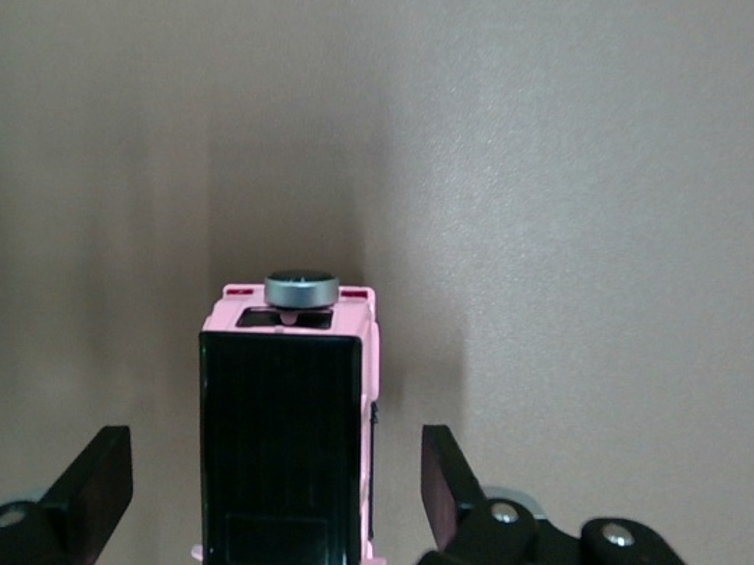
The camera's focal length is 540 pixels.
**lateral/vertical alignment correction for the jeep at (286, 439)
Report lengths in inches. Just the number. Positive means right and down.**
(0.2, -0.5)

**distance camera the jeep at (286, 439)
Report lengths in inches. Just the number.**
5.3

